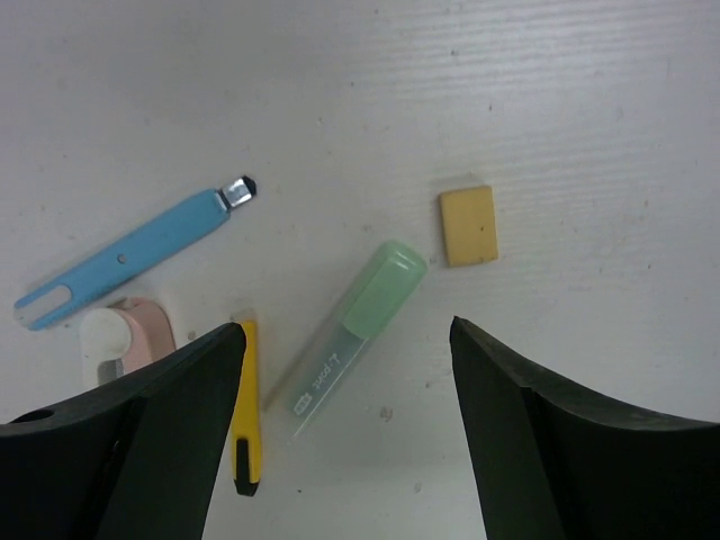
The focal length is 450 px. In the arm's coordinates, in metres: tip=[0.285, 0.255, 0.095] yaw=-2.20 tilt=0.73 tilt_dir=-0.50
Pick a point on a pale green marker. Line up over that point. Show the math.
Pale green marker: at (396, 269)
Where the gripper would land: (365, 297)
Offset right in the picture: about 0.014 m
Offset up in the picture: about 0.013 m
Picture right, in the arm's axes = (cos(yaw), sin(yaw)) = (cos(-2.20), sin(-2.20)) = (-0.589, -0.808)
Picture up, in the arm's axes = (-sin(yaw), cos(yaw)) = (0.808, -0.589)
Move = offset right * picture right + offset up * picture up = 0.014 * (-0.589, -0.808) + 0.013 * (0.808, -0.589) = (0.002, -0.019) m
Goal = tip + move = (0.285, 0.255) + (0.002, -0.019) = (0.287, 0.236) m
Distance to move = sqrt(0.002^2 + (-0.019)^2) = 0.019 m
Already lined up (within 0.02 m)? 0.019 < 0.02, so yes
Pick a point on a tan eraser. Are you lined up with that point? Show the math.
Tan eraser: at (468, 208)
Where the gripper would land: (365, 297)
Offset right in the picture: about 0.046 m
Offset up in the picture: about 0.039 m
Picture right, in the arm's axes = (cos(yaw), sin(yaw)) = (cos(-2.20), sin(-2.20)) = (-0.589, -0.808)
Picture up, in the arm's axes = (-sin(yaw), cos(yaw)) = (0.808, -0.589)
Move = offset right * picture right + offset up * picture up = 0.046 * (-0.589, -0.808) + 0.039 * (0.808, -0.589) = (0.004, -0.060) m
Goal = tip + move = (0.285, 0.255) + (0.004, -0.060) = (0.289, 0.195) m
Distance to move = sqrt(0.004^2 + (-0.060)^2) = 0.060 m
Lined up (within 0.02 m)? 0.060 >= 0.02, so no
